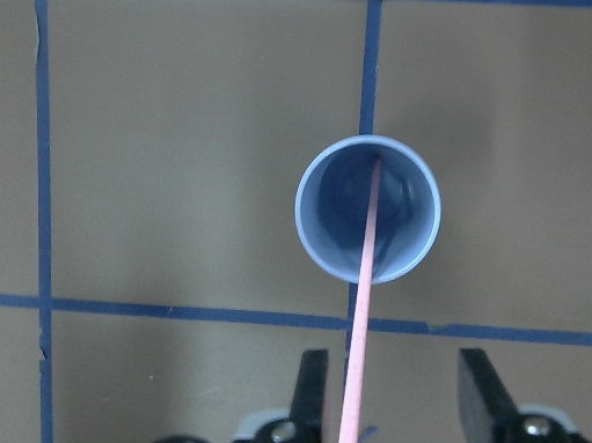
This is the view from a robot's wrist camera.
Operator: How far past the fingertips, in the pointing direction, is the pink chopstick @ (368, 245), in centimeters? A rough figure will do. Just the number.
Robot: 16
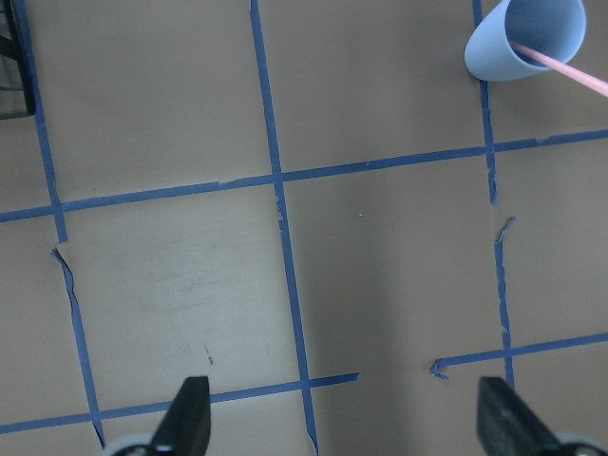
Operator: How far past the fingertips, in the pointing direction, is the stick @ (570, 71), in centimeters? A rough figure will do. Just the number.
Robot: 24
